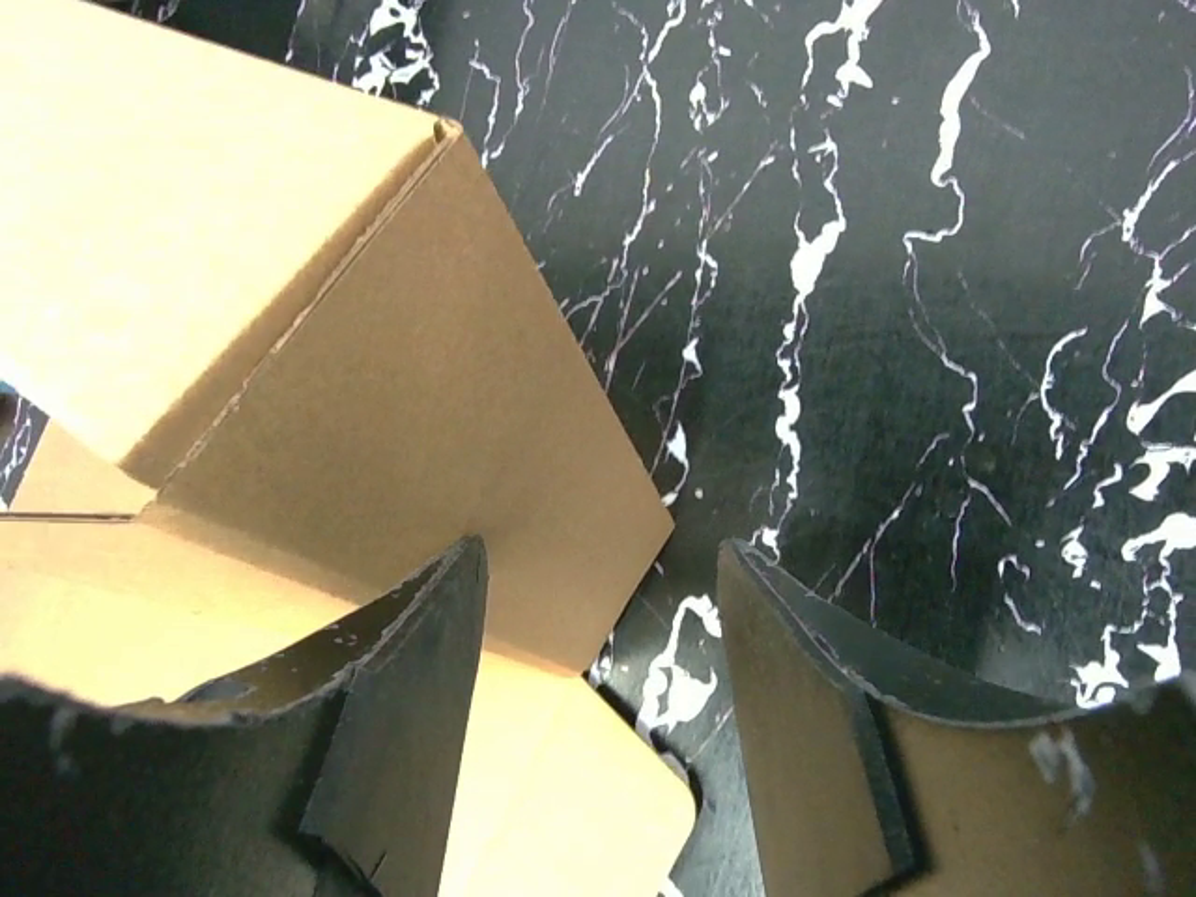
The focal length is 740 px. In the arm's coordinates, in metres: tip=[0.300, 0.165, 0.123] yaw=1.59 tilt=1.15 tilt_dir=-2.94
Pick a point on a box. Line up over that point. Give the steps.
Box: at (292, 344)
Where the gripper would land: (720, 584)
Offset right in the picture ≈ -0.014 m
Offset up in the picture ≈ 0.019 m
Picture right, in the arm's axes = (cos(yaw), sin(yaw)) = (cos(1.59), sin(1.59)) = (-0.019, 1.000)
Picture up, in the arm's axes = (-sin(yaw), cos(yaw)) = (-1.000, -0.019)
Move = offset right × picture right + offset up × picture up = -0.014 × (-0.019, 1.000) + 0.019 × (-1.000, -0.019) = (-0.019, -0.014) m
Goal = tip + move = (0.300, 0.165) + (-0.019, -0.014) = (0.281, 0.151) m
Distance to move = √((-0.019)² + (-0.014)²) = 0.024 m
Lined up to begin with (within 0.02 m)? 0.024 ≥ 0.02, so no
